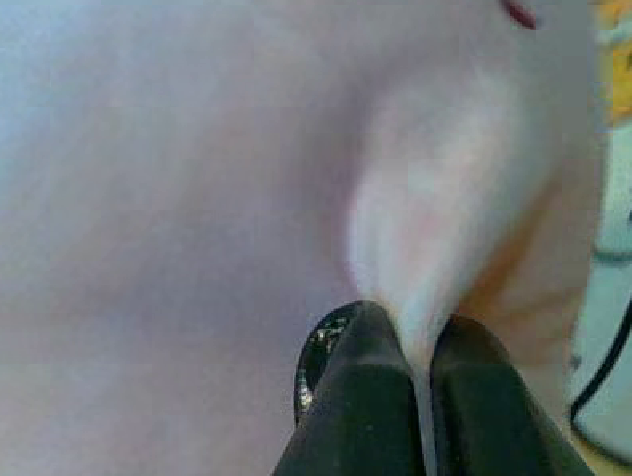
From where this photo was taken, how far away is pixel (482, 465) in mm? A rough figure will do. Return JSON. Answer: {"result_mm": 61}
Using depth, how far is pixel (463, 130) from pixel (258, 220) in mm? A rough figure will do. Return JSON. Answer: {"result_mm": 36}
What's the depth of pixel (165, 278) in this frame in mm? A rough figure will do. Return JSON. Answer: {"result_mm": 105}
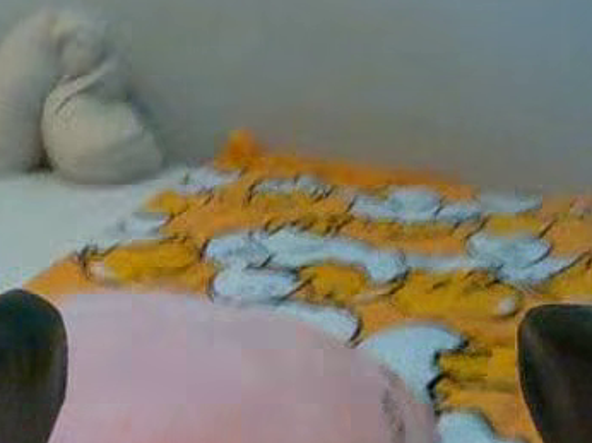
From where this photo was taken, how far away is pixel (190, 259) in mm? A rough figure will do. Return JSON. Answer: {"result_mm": 833}
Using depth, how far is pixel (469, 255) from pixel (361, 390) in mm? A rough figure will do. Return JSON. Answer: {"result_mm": 597}
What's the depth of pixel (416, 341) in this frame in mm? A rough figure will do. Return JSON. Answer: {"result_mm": 643}
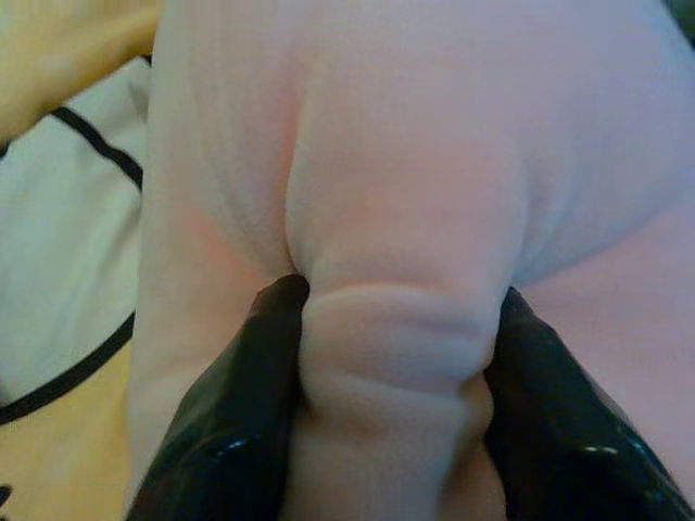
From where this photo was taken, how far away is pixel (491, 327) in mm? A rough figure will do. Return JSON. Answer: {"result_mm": 67}
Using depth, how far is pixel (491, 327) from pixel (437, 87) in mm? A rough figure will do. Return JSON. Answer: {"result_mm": 42}
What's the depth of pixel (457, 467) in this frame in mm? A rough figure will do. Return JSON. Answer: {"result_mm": 65}
